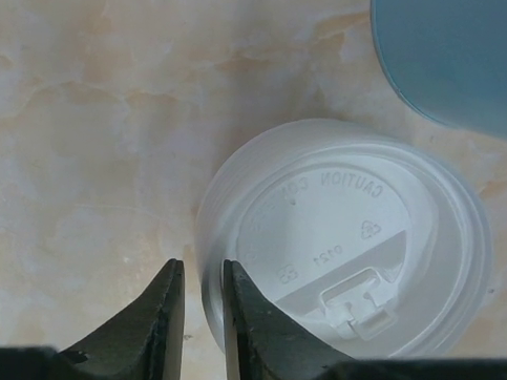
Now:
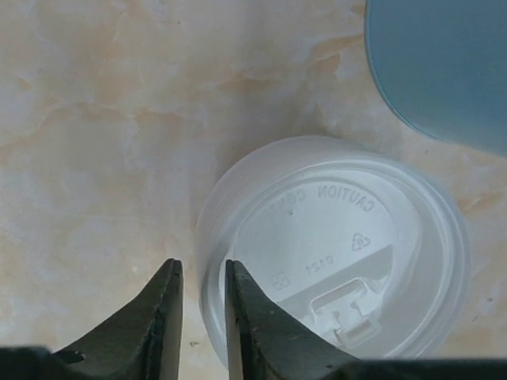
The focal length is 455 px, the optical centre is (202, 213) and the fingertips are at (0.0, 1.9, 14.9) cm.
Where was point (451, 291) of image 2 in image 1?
[471, 278]
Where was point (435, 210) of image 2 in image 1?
[450, 195]
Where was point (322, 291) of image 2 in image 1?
[332, 282]
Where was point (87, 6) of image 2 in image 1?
out of view
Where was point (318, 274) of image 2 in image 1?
[327, 265]
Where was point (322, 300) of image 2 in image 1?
[333, 292]
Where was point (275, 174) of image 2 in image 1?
[278, 161]
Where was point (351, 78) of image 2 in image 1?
[355, 58]
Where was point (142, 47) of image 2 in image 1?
[133, 23]
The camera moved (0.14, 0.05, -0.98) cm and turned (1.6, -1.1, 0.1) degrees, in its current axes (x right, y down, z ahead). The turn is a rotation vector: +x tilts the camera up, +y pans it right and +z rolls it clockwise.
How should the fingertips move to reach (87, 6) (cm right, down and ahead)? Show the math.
Match in image 1: out of view, so can't triangulate
Estimated depth ≈ 16.3 cm
Right of the camera = (x − centre x) × depth ÷ focal length = (87 − 202) × 16.3 ÷ 455 = -4.1 cm
Down from the camera = (y − centre y) × depth ÷ focal length = (6 − 213) × 16.3 ÷ 455 = -7.4 cm
Offset = (right, down, depth) − fingertips = (-4.1, -7.4, 16.3) − (0.0, 1.9, 14.9) = (-4.1, -9.3, 1.4) cm
Between the fingers? no
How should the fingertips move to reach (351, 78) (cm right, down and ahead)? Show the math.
Match in image 1: (355, 58)
Lens distortion: small
With the camera's turn undone = (355, 58) rotated by (-1.6, 1.1, -0.1) degrees = (363, 71)
Disparity in x = 363 − 351 = 12 px
Pixels from centre = 363 − 202 = 161 px
Depth = (focal length × move right − pixels from centre × move ahead) ÷ disparity = (455 × 0.14 − 161 × (-0.98)) ÷ 12 = (63.7 − (-157.78)) ÷ 12 = 221.48 ÷ 12 = 18.5 cm
Right of the camera = (x − centre x) × depth ÷ focal length = (351 − 202) × 18.5 ÷ 455 = 6.1 cm
Down from the camera = (y − centre y) × depth ÷ focal length = (78 − 213) × 18.5 ÷ 455 = -5.5 cm
Offset = (right, down, depth) − fingertips = (6.1, -5.5, 18.5) − (0.0, 1.9, 14.9) = (6.1, -7.4, 3.6) cm
Between the fingers? no
